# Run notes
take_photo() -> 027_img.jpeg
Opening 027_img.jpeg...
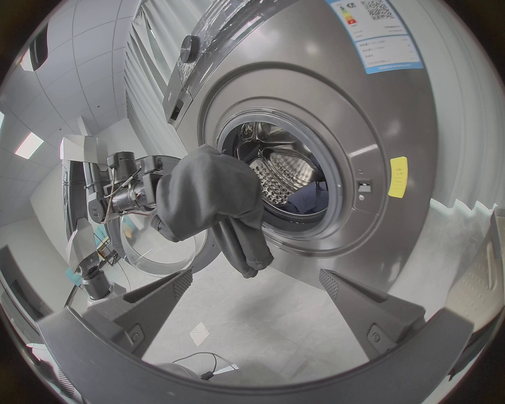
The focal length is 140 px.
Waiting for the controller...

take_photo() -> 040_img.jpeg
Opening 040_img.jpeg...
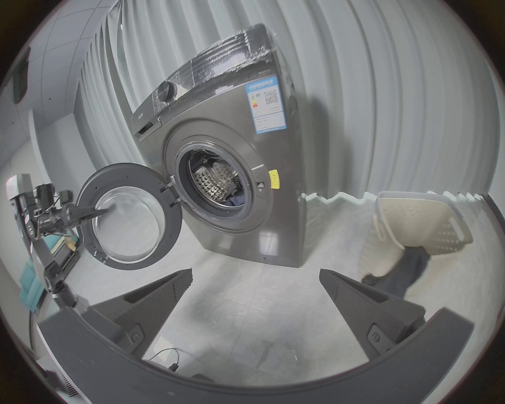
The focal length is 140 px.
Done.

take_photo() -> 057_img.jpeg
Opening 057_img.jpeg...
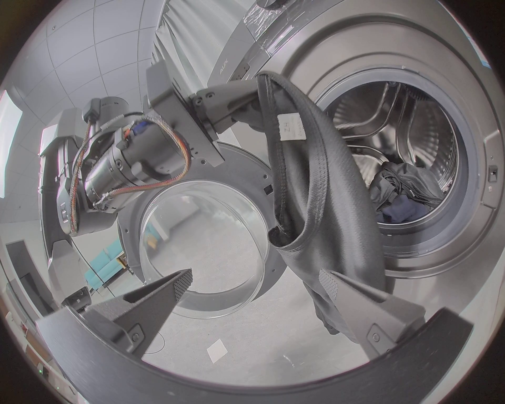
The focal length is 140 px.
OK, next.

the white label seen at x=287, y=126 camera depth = 94mm
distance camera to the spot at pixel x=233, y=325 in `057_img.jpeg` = 497mm
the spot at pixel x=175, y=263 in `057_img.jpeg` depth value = 285mm
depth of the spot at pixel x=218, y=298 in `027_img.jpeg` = 598mm
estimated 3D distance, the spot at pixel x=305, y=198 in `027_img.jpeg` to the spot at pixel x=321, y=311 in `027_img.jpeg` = 419mm
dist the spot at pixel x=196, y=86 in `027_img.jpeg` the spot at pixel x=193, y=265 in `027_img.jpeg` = 547mm
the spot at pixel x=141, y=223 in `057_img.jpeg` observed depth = 250mm
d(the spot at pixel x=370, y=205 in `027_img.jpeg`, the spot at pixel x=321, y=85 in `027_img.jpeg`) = 177mm
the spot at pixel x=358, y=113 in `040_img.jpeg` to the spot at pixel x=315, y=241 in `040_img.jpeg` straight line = 772mm
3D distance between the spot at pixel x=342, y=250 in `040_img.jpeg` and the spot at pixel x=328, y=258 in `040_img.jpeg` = 93mm
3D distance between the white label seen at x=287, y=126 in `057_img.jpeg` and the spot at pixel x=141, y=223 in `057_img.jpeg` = 333mm
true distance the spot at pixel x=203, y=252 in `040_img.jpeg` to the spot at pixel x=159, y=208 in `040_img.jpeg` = 463mm
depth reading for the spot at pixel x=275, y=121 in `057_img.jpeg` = 94mm
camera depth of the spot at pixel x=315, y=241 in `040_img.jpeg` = 701mm
